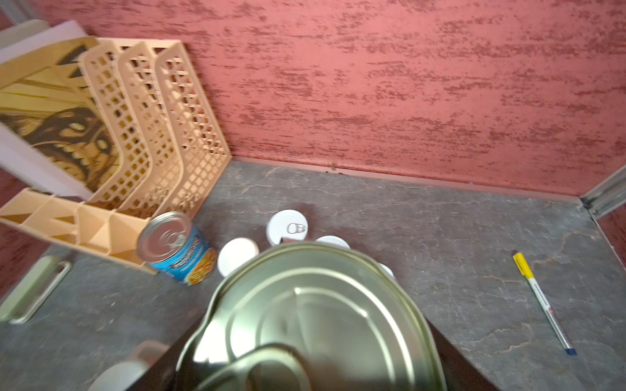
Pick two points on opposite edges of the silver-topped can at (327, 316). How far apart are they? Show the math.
True size ≈ 7.5 cm
Edges: (205, 316), (423, 316)
Size in pixels = 423 − 205 = 218 px
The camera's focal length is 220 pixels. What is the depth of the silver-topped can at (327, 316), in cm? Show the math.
Distance from the camera = focal length × true size / size in pixels = 220 × 7.5 / 218 = 7.6 cm
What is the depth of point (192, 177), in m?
0.486
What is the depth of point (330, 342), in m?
0.074
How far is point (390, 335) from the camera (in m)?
0.074
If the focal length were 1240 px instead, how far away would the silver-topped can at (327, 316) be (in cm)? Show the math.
Distance from the camera = focal length × true size / size in pixels = 1240 × 7.5 / 218 = 42.7 cm
